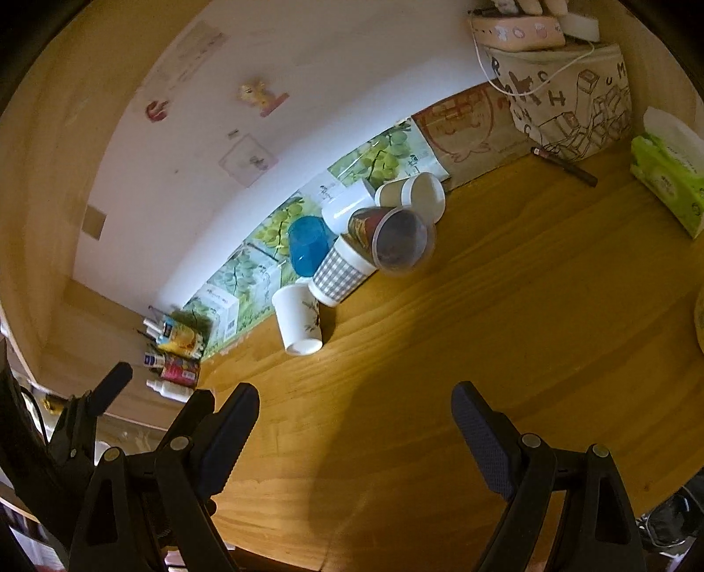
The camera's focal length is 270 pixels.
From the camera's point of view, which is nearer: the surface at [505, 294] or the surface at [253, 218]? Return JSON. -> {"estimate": "surface at [505, 294]"}
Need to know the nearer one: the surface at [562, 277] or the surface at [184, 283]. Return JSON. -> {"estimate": "surface at [562, 277]"}
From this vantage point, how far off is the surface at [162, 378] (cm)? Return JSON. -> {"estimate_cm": 53.5}
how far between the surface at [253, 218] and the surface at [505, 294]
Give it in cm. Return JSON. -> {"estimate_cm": 40.5}
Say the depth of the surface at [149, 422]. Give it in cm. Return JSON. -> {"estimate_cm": 47.9}
